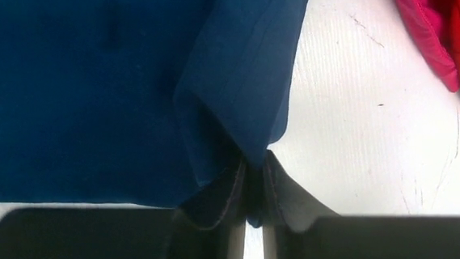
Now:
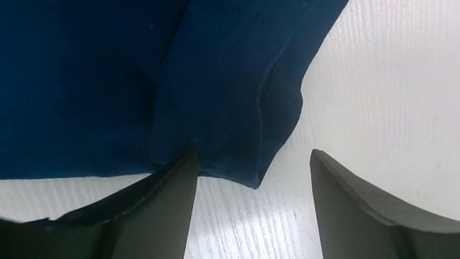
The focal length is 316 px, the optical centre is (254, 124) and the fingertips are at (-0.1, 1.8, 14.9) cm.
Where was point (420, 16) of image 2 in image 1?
[340, 61]
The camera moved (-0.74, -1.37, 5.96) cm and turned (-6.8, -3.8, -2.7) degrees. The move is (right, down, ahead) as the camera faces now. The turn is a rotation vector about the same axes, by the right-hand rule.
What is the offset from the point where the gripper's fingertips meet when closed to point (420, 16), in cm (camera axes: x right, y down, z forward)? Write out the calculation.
Same point in image 1: (340, 61)
Lens distortion: small
Without the rotation = (340, 61) rotated by (6.8, 3.8, 2.7) degrees = (370, 24)
Disparity in x = 370 - 420 = -50 px
Pixels from centre = 370 - 254 = 116 px
Depth = (focal length * move right - pixels from centre * move ahead) / disparity = (316 * (-0.74) - 116 * 5.96) / (-50) = (-233.84 - 691.36) / (-50) = -925.2 / (-50) = 18.5 cm
Right of the camera = (x - centre x) * depth / focal length = (420 - 254) * 18.5 / 316 = 9.7 cm
Down from the camera = (y - centre y) * depth / focal length = (16 - 124) * 18.5 / 316 = -6.3 cm
Offset = (right, down, depth) - fingertips = (9.7, -6.3, 18.5) - (-0.1, 1.8, 14.9) = (9.8, -8.1, 3.6) cm
If I closed now, would that point be between the fingertips? no
